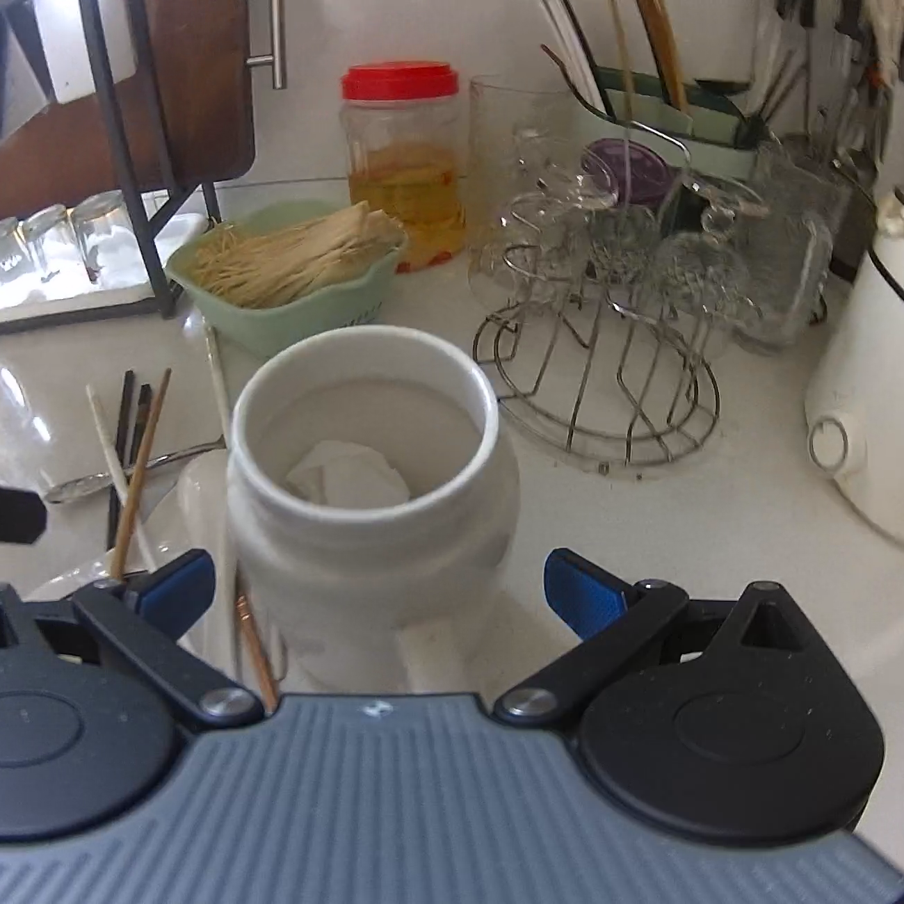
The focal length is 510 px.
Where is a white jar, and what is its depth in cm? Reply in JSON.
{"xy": [381, 601], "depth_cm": 11.7}
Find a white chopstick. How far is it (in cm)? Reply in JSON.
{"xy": [95, 406], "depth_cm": 30.8}
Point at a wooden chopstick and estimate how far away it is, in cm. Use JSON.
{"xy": [126, 526], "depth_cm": 22.9}
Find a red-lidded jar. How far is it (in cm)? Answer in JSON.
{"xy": [400, 108], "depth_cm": 32.0}
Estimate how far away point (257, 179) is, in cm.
46.1
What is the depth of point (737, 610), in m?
0.070
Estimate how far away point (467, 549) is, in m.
0.118
